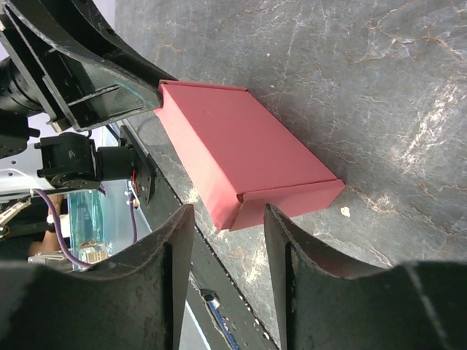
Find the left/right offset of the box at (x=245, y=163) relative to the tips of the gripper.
Right 0.010 m

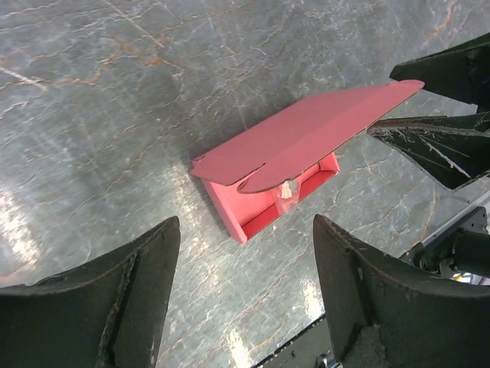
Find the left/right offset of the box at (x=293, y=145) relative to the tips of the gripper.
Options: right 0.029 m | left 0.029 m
right 0.029 m

